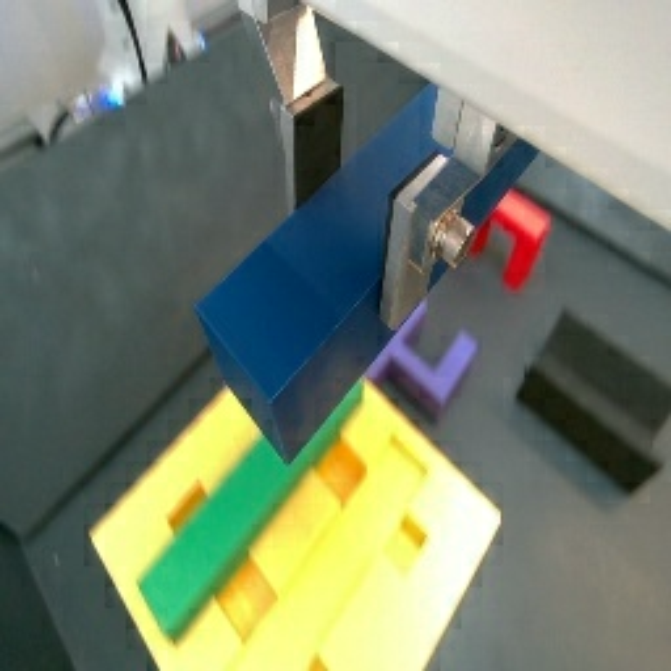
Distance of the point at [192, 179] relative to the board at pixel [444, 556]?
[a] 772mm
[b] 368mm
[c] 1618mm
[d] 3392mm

b

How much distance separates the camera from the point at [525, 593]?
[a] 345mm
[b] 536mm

a

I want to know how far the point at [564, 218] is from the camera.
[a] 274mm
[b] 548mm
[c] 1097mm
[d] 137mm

b

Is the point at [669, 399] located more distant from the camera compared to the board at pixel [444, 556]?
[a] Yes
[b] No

a

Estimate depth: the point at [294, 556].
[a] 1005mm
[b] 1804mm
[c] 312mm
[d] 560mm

c

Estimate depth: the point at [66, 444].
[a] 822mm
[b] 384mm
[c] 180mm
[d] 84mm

b

